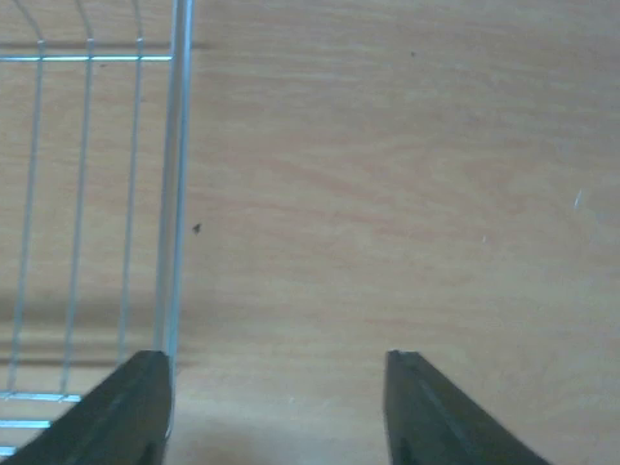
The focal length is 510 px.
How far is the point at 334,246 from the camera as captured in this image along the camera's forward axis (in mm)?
305

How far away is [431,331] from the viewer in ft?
0.99

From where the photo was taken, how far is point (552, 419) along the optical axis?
0.30 m

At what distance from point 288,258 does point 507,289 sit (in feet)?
0.42

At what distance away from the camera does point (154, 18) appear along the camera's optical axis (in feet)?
1.03

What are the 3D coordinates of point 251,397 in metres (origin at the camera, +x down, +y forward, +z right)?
(0.094, 0.295, -0.034)

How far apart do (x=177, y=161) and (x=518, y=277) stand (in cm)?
21.5

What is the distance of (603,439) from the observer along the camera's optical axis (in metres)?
0.30

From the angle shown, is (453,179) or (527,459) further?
(453,179)

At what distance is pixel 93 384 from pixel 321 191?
0.579 feet

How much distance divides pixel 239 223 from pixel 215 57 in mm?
108

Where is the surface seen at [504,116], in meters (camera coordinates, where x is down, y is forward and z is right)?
(-0.072, 0.315, 0.119)

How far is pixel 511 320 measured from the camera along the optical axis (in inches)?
11.95

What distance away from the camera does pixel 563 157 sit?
31.3 centimetres

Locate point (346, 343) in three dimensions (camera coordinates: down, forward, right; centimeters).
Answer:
(6.4, 30.0, 2.0)

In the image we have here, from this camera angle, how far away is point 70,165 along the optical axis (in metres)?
0.30

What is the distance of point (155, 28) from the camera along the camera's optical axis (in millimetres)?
315

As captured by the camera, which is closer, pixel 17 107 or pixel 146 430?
pixel 146 430

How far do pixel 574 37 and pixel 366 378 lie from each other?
0.25 metres

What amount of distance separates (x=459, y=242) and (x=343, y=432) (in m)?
0.13

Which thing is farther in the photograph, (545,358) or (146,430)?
(545,358)
